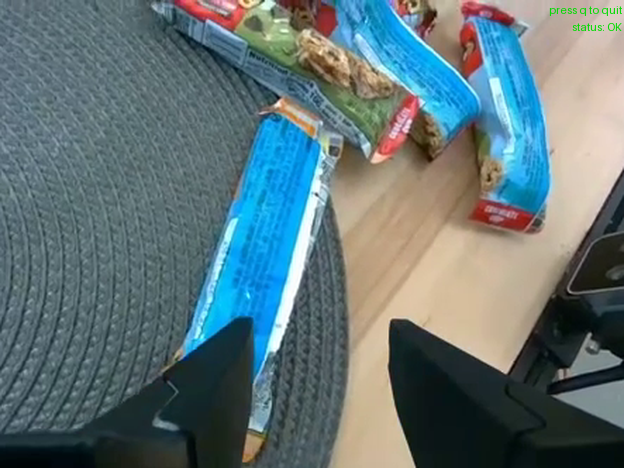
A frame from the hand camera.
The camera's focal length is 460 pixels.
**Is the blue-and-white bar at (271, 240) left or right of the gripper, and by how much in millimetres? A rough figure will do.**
left by 14 mm

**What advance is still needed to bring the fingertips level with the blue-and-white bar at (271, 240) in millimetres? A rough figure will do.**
about 55 mm

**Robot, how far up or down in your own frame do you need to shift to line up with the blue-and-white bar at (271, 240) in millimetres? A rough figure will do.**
up by 7 mm

